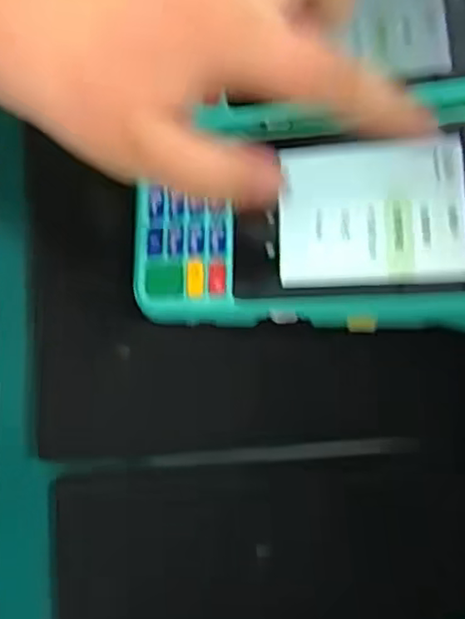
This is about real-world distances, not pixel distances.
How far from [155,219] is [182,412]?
3.15 inches

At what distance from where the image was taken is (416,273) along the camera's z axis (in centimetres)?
23.8

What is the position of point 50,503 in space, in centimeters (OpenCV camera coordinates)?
(-7.4, 7.9, 25.9)

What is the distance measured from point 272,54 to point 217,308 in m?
0.10

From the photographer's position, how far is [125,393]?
0.26 metres

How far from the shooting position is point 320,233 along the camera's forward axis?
24.6 cm

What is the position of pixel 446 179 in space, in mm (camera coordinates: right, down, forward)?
(77, -48, 245)

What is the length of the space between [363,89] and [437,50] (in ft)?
0.21

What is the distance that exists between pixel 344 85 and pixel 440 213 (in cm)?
6.8

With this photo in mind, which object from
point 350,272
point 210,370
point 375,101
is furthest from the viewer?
point 210,370

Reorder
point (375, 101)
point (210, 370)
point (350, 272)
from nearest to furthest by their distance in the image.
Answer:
1. point (375, 101)
2. point (350, 272)
3. point (210, 370)

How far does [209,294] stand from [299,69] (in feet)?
0.29

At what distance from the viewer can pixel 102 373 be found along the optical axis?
26.1 centimetres

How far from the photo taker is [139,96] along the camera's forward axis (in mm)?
197

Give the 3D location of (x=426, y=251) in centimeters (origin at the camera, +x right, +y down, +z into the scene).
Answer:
(6.8, -2.1, 24.0)

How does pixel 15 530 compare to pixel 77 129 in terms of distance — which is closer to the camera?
pixel 77 129

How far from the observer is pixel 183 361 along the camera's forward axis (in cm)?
26.7

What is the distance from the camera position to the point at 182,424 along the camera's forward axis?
269 mm

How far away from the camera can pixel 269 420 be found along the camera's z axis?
0.27 m

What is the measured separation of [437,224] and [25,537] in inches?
7.82

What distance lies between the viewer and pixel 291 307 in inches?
9.58

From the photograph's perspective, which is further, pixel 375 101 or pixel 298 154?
pixel 298 154

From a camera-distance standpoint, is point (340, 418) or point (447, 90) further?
point (340, 418)
